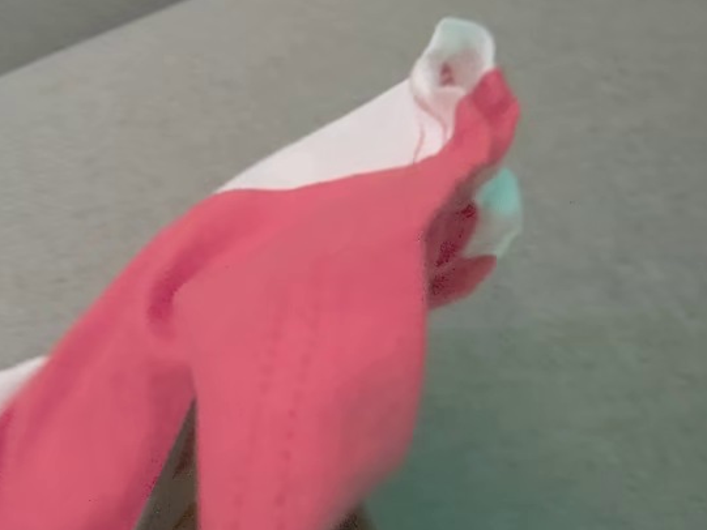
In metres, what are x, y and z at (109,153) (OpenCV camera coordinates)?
(-0.094, -0.043, 0.241)

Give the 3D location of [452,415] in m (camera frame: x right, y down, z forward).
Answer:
(0.026, 0.040, 0.175)

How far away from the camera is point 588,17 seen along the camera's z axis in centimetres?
24.3

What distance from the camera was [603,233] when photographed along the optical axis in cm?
19.8

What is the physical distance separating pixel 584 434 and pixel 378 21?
169 mm

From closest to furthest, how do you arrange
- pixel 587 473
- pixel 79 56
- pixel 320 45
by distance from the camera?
1. pixel 587 473
2. pixel 320 45
3. pixel 79 56

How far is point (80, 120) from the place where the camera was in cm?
25.5

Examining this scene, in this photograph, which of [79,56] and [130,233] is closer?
[130,233]

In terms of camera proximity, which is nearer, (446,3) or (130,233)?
(130,233)

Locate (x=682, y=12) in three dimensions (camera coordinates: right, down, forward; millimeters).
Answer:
(108, -84, 240)

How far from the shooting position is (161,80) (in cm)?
26.1

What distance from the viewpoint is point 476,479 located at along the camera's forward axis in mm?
167

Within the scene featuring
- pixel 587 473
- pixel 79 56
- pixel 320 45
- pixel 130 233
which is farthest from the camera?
pixel 79 56

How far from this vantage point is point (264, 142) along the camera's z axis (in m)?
0.23

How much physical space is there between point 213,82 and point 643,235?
0.524 ft

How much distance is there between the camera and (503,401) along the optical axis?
0.577 ft

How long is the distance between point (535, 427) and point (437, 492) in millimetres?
30

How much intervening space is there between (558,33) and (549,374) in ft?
0.41

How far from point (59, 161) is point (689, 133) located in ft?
0.71

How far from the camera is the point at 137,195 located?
0.742ft

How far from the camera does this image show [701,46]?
232 millimetres
